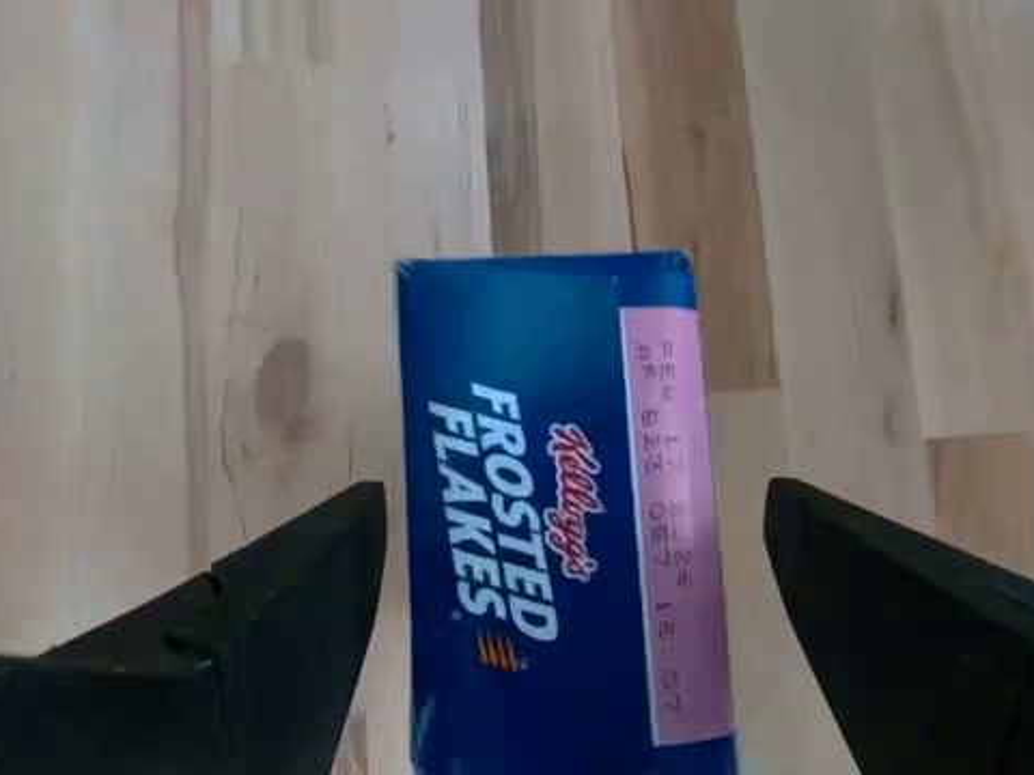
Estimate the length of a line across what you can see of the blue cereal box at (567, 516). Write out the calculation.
Actual size ≈ 3.9 cm
Endpoints: (409, 521), (711, 512)
Apparent size = sqrt((711 - 409)^2 + (521 - 512)^2) = 302 px
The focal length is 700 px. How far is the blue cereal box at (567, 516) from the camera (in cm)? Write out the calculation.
Depth = focal length * actual size / apparent size = 700 * 3.9 / 302 = 9.0 cm
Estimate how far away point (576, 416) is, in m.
0.089
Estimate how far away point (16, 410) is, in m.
0.209
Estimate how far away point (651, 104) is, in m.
0.232
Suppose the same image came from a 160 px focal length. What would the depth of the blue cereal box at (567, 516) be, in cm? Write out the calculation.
Depth = focal length * actual size / apparent size = 160 * 3.9 / 302 = 2.1 cm
